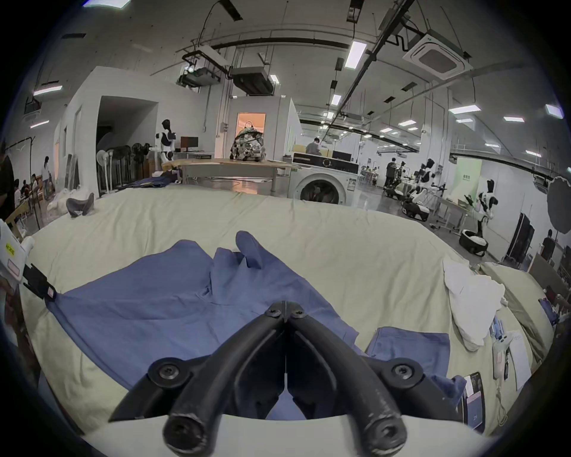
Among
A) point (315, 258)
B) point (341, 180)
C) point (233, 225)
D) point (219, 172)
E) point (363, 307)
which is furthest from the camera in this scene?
point (341, 180)

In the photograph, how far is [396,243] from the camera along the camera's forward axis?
54.9 centimetres

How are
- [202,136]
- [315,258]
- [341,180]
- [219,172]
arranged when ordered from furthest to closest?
[202,136] → [341,180] → [219,172] → [315,258]

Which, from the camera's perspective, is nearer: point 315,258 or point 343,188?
point 315,258

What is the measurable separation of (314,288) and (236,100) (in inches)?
287.78

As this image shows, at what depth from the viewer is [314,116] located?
7.094m

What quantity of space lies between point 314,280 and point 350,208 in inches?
26.59

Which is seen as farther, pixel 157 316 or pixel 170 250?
pixel 170 250

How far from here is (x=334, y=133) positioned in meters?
6.949

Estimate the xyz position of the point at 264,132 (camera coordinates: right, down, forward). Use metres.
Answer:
(-0.791, -3.592, 5.650)

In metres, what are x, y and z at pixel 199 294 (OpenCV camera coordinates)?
(-0.156, 0.120, 0.270)

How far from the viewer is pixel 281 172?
1400 millimetres

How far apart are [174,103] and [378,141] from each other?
821.5 centimetres

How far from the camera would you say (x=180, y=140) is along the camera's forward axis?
4.131 m

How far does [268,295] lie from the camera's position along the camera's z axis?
29.7 centimetres

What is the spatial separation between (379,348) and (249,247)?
31.9cm

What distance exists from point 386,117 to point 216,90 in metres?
7.628

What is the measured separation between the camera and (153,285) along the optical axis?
255mm

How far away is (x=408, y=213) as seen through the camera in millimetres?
3418

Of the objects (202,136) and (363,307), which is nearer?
(363,307)

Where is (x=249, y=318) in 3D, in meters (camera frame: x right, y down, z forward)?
(-0.059, 0.146, 0.248)

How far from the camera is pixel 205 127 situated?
4.993 m

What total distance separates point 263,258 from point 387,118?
933.2 centimetres
